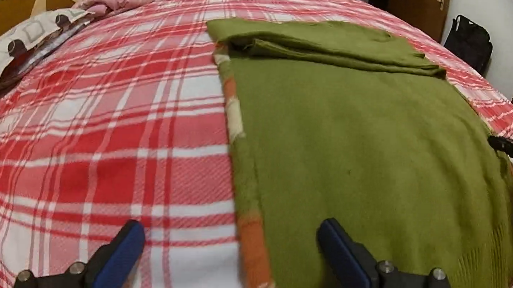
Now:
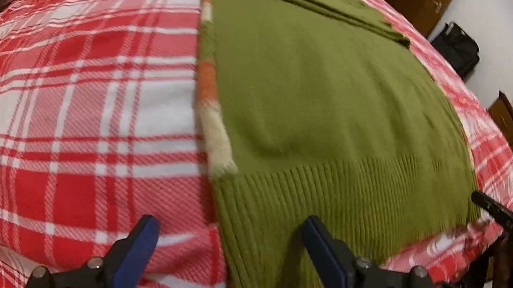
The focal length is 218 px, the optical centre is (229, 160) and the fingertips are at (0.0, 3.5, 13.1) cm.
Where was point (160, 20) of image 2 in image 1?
[178, 134]
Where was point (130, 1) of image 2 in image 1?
[137, 94]
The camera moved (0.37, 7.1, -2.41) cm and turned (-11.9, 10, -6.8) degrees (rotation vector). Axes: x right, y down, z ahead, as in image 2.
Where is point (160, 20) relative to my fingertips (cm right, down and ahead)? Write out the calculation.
In image 1: (178, 134)
Lens distortion: too large to triangulate
Depth ≈ 16.1 cm
Right of the camera ≈ -6.3 cm
Down from the camera ≈ -12.6 cm
From the fingertips = (right, down, depth) - fingertips = (-6.3, -12.6, 16.1) - (0.0, 3.5, 13.1) = (-6.3, -16.1, 3.0) cm
If I closed now, would that point be between the fingertips? no
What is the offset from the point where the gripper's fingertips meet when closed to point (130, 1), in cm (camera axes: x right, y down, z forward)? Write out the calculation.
In image 1: (137, 94)
Lens distortion: too large to triangulate
Depth ≈ 18.3 cm
Right of the camera ≈ -11.5 cm
Down from the camera ≈ -18.4 cm
From the fingertips = (right, down, depth) - fingertips = (-11.5, -18.4, 18.3) - (0.0, 3.5, 13.1) = (-11.5, -21.9, 5.2) cm
If I closed now, would that point be between the fingertips? no
